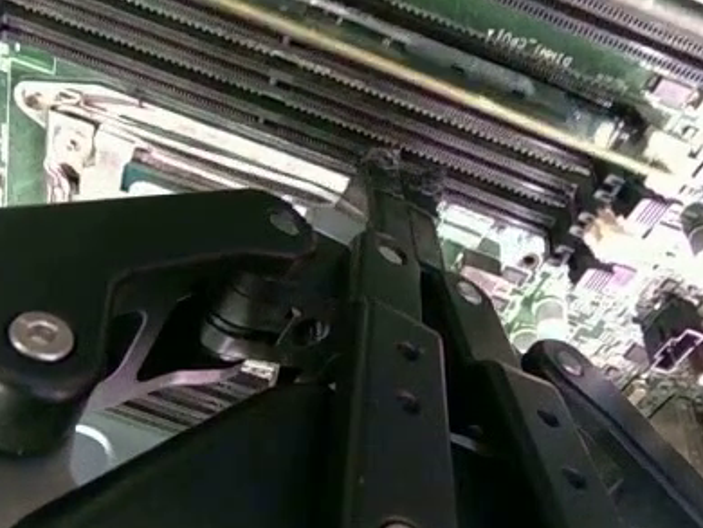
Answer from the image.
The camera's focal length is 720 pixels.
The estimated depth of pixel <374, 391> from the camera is 8.0 centimeters.
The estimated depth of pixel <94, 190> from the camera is 17.5 centimeters.
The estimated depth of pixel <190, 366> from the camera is 10.3 centimeters.
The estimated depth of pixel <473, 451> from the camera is 9.2 centimeters.
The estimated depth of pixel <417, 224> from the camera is 13.9 centimeters.
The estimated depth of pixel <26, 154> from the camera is 17.9 centimeters.
